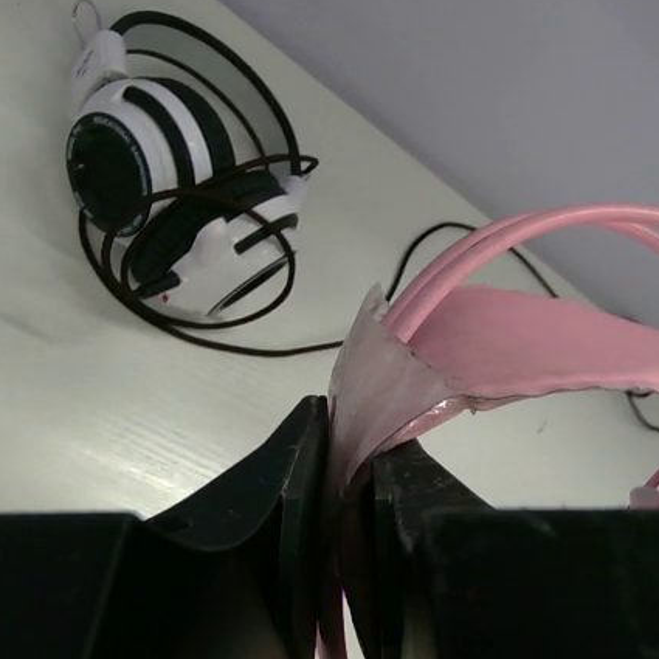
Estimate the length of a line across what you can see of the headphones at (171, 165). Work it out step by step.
Real size ≈ 16.1 cm
Edge pixels: (65, 159), (309, 173)
Size in pixels = √((309 - 65)² + (173 - 159)²) = 244 px
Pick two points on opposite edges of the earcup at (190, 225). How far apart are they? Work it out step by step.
Real size ≈ 9.1 cm
Edge pixels: (132, 266), (268, 172)
Size in pixels = √((268 - 132)² + (266 - 172)²) = 165 px
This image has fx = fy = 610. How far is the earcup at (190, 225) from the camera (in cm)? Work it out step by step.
Depth = focal length × real size / size in pixels = 610 × 9.1 / 165 = 33.6 cm
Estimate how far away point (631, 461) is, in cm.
64.5
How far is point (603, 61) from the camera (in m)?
0.469
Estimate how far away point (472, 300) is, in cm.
15.5
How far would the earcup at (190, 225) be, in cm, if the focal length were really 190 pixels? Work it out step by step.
Depth = focal length × real size / size in pixels = 190 × 9.1 / 165 = 10.5 cm
